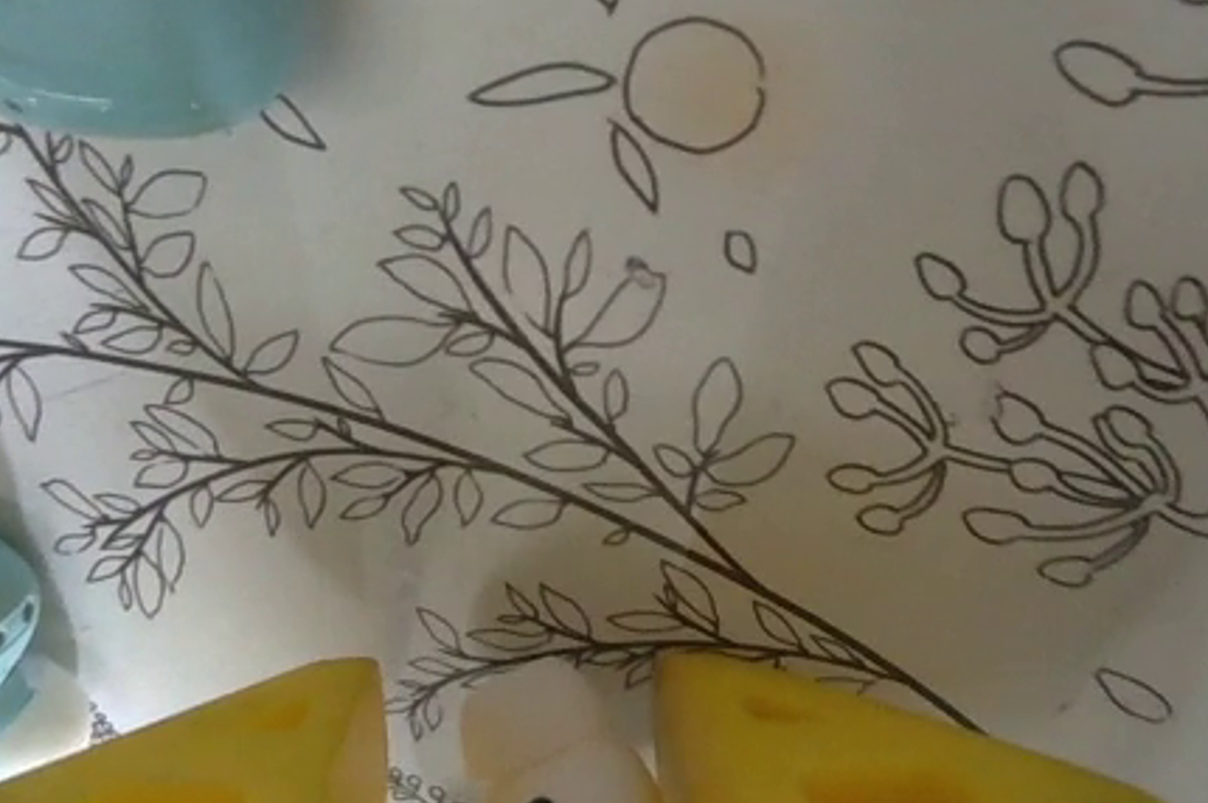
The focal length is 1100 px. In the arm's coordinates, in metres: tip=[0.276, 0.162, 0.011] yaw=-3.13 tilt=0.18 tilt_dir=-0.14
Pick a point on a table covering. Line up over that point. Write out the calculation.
Table covering: pixel (872, 178)
Where the gripper would land: (527, 706)
Offset right in the image ≈ 0.023 m
Offset up in the image ≈ 0.048 m
Image right, in the arm's axes = (cos(yaw), sin(yaw)) = (cos(-3.13), sin(-3.13)) = (-1.000, -0.012)
Image up, in the arm's axes = (-sin(yaw), cos(yaw)) = (0.012, -1.000)
Move = offset right * image right + offset up * image up = 0.023 * (-1.000, -0.012) + 0.048 * (0.012, -1.000) = (-0.022, -0.048) m
New position = tip + move = (0.276, 0.162) + (-0.022, -0.048) = (0.254, 0.114) m
Distance to move = sqrt((-0.022)^2 + (-0.048)^2) = 0.053 m
Lined up to begin with (within 0.02 m)? 0.053 >= 0.02, so no
